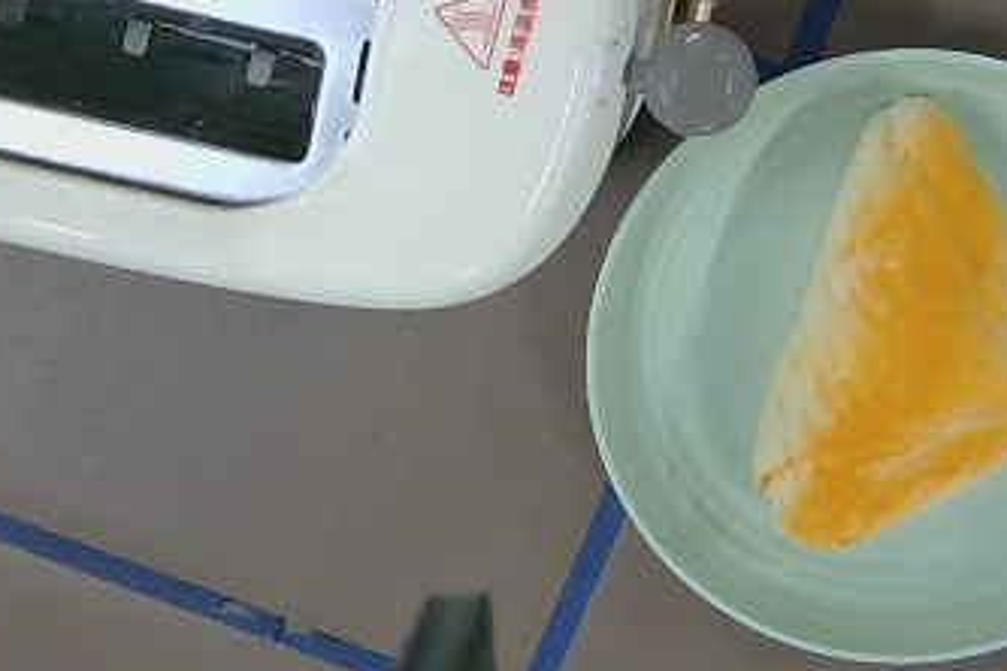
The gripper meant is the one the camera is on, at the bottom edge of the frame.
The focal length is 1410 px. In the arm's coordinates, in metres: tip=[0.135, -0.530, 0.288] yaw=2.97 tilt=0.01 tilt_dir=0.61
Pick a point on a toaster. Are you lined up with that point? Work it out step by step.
Toaster: at (373, 113)
Where the gripper would land: (738, 218)
Error right in the picture ~ -0.077 m
Error up in the picture ~ 0.050 m
Picture right, in the arm's axes = (cos(yaw), sin(yaw)) = (cos(2.97), sin(2.97)) = (-0.985, 0.171)
Picture up, in the arm's axes = (-sin(yaw), cos(yaw)) = (-0.171, -0.985)
Move = error right * picture right + error up * picture up = -0.077 * (-0.985, 0.171) + 0.050 * (-0.171, -0.985) = (0.067, -0.062) m
Goal = tip + move = (0.135, -0.530) + (0.067, -0.062) = (0.202, -0.592) m
Distance to move = sqrt(0.067**2 + (-0.062)**2) = 0.091 m
Lined up (within 0.02 m)? 0.091 >= 0.02, so no
